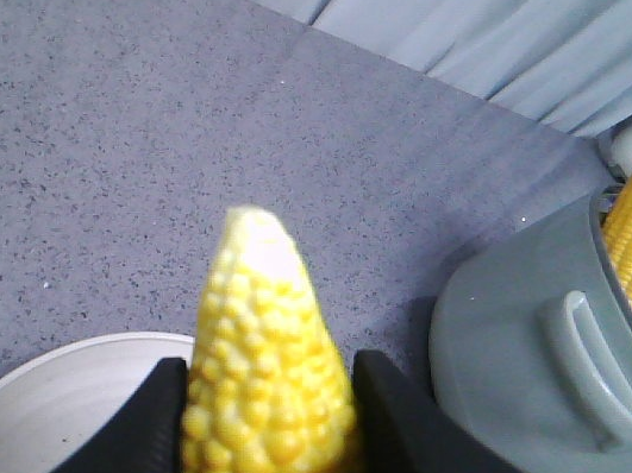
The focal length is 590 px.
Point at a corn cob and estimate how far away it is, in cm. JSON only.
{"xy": [271, 447], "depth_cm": 9.0}
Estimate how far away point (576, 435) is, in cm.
27.5
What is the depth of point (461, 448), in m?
0.080
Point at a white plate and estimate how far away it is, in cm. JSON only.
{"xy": [36, 415], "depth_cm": 21.7}
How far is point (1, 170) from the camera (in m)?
0.290
